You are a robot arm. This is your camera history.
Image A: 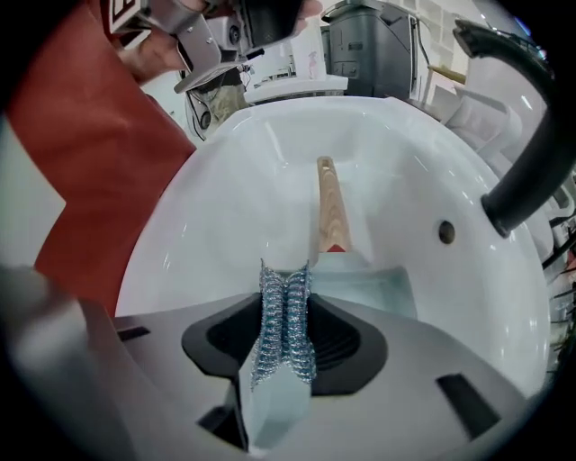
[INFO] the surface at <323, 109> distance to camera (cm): 19.3
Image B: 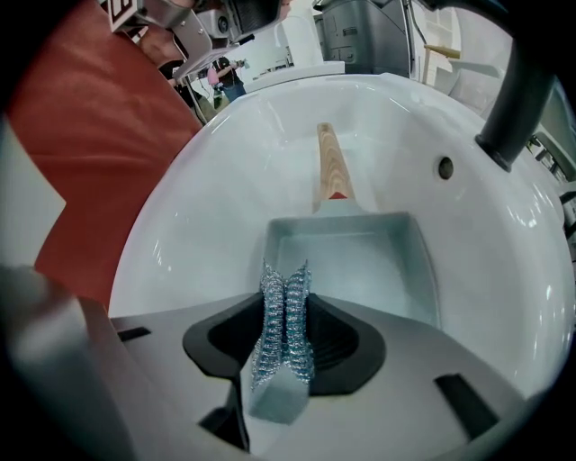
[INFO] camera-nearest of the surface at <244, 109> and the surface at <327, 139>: surface at <327, 139>
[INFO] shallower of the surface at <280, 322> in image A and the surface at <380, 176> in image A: surface at <280, 322> in image A
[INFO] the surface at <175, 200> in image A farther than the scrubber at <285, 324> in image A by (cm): 3.8
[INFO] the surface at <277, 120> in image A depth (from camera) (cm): 21.0
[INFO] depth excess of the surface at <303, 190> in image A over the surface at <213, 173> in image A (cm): 7.9
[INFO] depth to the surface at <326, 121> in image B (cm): 22.0
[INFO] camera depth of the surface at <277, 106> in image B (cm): 21.1
